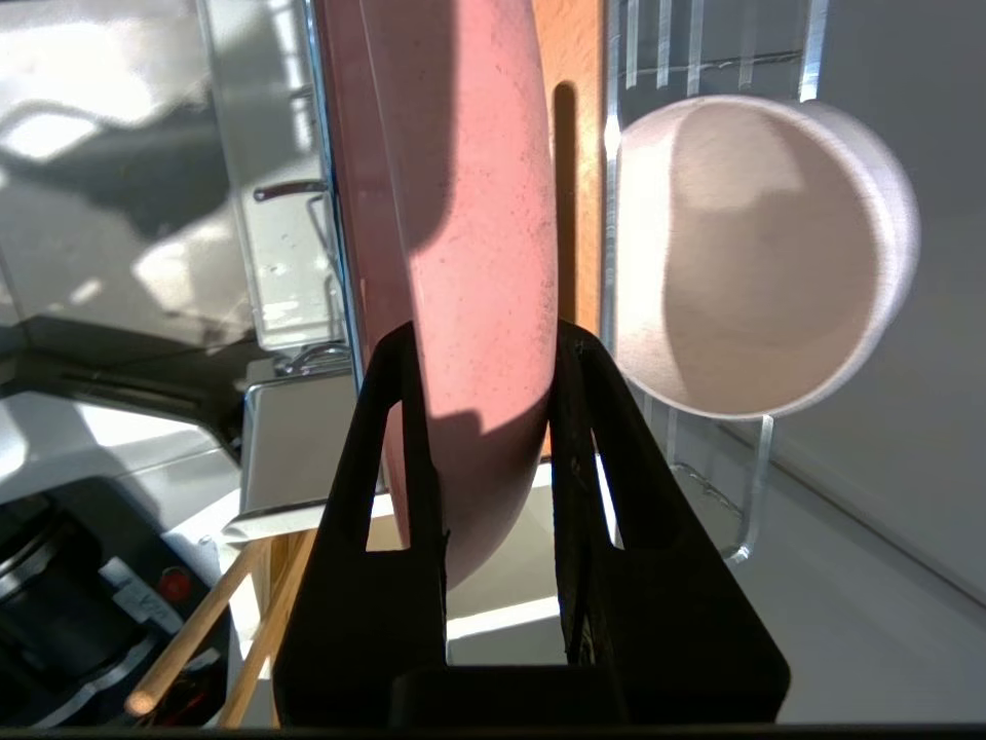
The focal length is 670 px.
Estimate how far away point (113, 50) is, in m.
0.66
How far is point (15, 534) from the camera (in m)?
0.61
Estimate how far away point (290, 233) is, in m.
0.58
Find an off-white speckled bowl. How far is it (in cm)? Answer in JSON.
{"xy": [737, 342], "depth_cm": 24.8}
